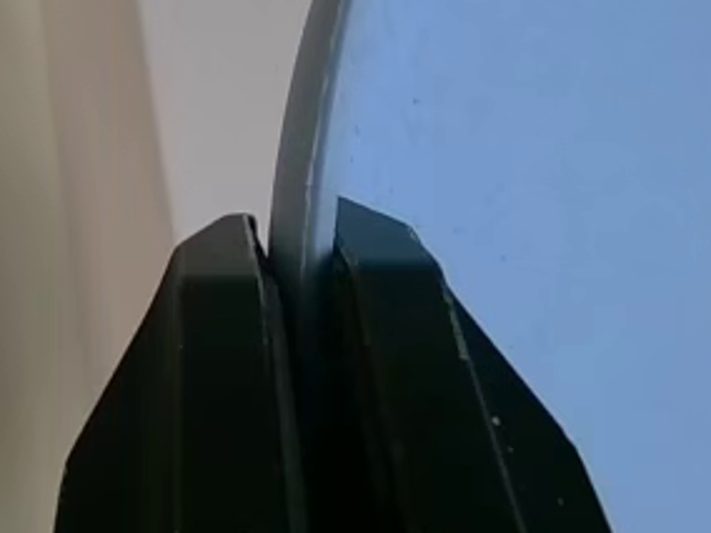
How far away from the viewer does pixel (684, 399) sit? Report lengths in mm. Answer: 154 mm
Can you tell if pixel (446, 206) is more than 80 mm away from the camera? Answer: yes
How far would I have to move to get from pixel (577, 514) to pixel (118, 484) in a straight line? Report lengths in mm. Answer: 30 mm
I'd like the distance from the camera to pixel (259, 376). Report lengths in mm. Answer: 69 mm
Which sits further from the lens, pixel (577, 514) or pixel (509, 126)? Answer: pixel (509, 126)
I'm wondering how far pixel (509, 126) is from pixel (446, 206). Report lengths in mm. Answer: 16 mm
How far from the camera would you say pixel (451, 223) is? Report lengths in mm. Answer: 123 mm
